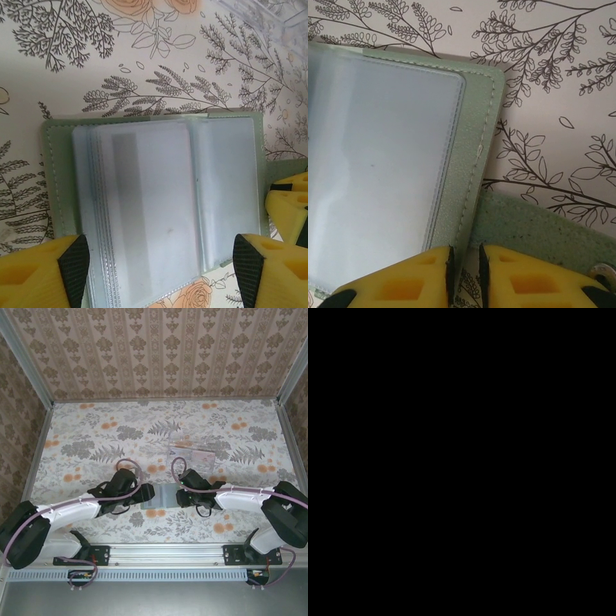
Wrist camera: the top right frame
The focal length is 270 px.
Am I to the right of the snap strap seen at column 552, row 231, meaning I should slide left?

No

